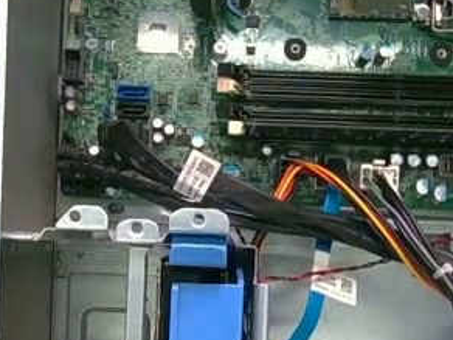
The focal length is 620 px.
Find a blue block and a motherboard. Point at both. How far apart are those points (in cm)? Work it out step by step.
Blue block: pixel (205, 309), depth ≈ 18.1 cm
Motherboard: pixel (267, 17), depth ≈ 32.0 cm
Offset in the image plane ≈ 14.3 cm
Depth offset = 32.0 - 18.1 = 13.9 cm
Straight-line distance = √(offset in the image plane² + depth offset²) = √(14.3² + 13.9²) = 19.9 cm
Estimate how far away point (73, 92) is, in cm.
31.7
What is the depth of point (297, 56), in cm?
31.9
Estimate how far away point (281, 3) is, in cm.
32.0
